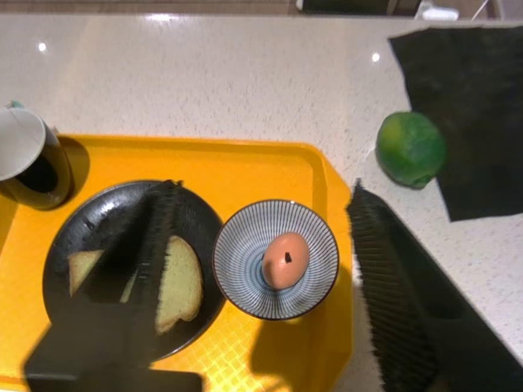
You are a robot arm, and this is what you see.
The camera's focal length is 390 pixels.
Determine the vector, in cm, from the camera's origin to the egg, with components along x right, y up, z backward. (5.5, -3.8, -35.4)
